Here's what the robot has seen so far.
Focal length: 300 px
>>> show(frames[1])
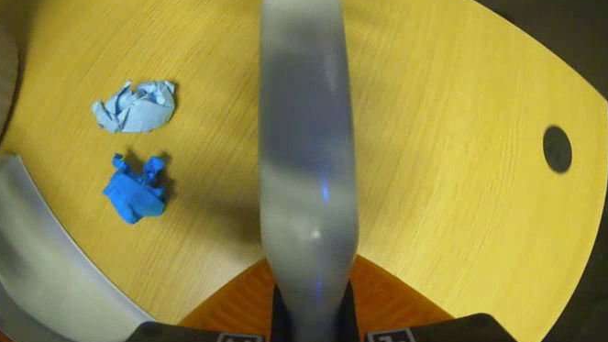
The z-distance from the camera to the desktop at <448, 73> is 0.266 m.
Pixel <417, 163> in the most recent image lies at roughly 0.254 m from the camera.
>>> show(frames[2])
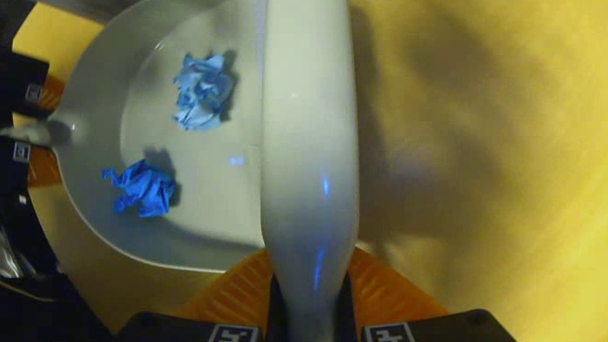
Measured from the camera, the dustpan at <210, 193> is 0.222 m away.
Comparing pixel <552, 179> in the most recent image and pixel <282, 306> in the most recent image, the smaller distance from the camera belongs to pixel <282, 306> in the most recent image.
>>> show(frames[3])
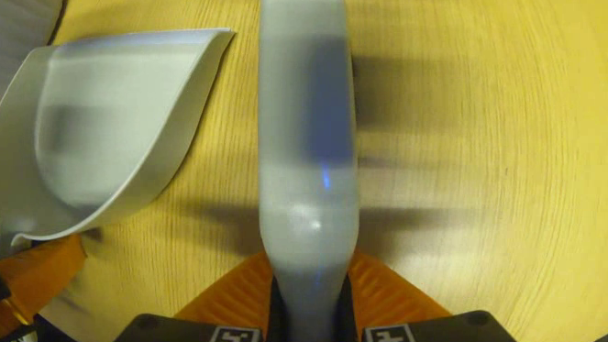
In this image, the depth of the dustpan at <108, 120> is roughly 0.174 m.
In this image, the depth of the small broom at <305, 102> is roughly 0.100 m.
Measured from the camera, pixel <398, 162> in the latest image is 0.152 m away.
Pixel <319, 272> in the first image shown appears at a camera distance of 0.097 m.
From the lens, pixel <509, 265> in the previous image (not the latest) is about 0.170 m away.
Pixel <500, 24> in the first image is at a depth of 0.277 m.
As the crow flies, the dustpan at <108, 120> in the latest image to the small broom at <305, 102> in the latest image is 0.159 m.
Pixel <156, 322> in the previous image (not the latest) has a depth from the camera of 0.070 m.
